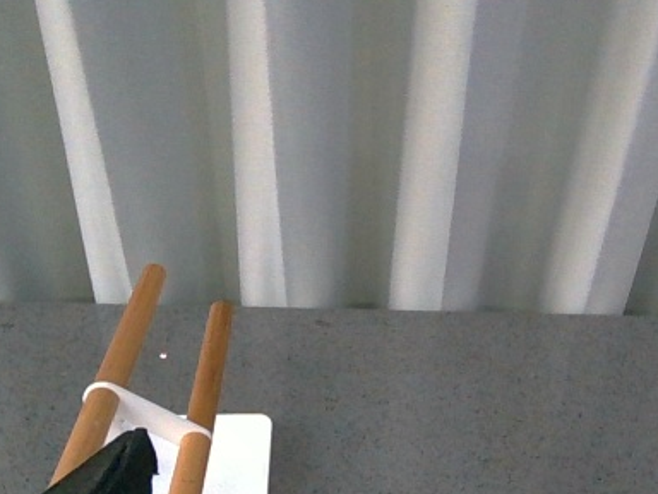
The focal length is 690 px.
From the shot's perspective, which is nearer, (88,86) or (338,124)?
(88,86)

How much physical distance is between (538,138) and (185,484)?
45.0cm

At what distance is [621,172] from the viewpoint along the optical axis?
58.4 centimetres

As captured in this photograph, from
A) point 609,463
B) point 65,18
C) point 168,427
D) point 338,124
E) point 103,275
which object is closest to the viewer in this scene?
point 168,427

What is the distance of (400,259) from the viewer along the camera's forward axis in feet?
2.118

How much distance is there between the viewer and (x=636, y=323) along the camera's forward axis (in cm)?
64.7

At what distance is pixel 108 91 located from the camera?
556mm

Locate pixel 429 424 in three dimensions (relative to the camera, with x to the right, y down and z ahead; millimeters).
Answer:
(76, 135, 508)

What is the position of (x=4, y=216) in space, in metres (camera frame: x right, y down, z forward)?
(-0.299, -0.026, 0.647)

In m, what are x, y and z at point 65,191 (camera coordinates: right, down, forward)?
(-0.238, -0.049, 0.639)

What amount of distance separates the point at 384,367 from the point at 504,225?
186 mm

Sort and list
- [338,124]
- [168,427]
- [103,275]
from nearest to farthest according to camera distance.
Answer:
[168,427] < [338,124] < [103,275]

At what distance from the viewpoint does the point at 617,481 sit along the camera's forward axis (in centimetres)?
45.5

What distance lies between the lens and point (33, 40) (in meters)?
0.568

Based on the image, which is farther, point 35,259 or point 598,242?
point 35,259

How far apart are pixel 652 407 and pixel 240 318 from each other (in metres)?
0.367

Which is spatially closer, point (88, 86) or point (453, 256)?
point (88, 86)

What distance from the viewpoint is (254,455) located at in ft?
1.528

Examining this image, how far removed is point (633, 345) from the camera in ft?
2.011

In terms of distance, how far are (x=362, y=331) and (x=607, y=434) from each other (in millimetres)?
230

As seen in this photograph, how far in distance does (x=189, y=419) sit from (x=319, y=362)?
9.84 inches

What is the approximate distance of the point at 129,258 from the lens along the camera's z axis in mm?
625

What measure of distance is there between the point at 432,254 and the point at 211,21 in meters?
0.272
